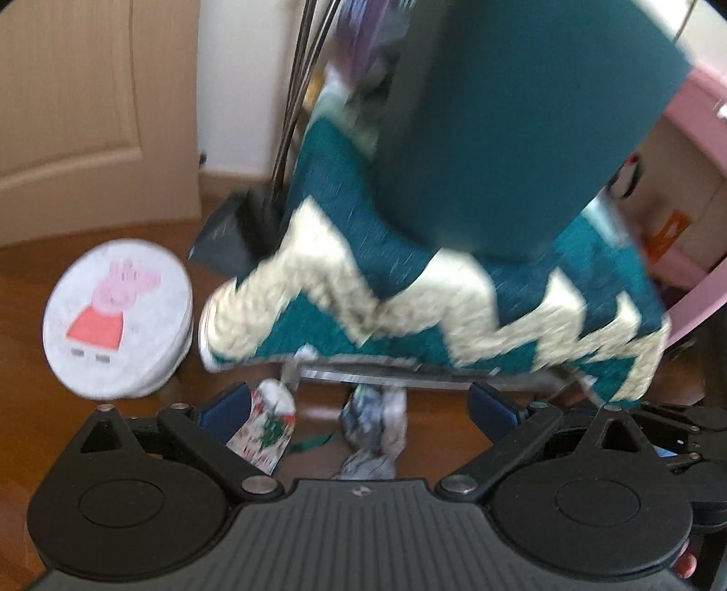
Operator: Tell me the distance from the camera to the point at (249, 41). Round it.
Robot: 50 cm.
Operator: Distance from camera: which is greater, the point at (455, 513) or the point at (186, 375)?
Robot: The point at (186, 375).
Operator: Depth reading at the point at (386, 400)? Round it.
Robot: 61 cm.
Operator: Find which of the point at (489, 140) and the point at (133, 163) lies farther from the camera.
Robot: The point at (133, 163).
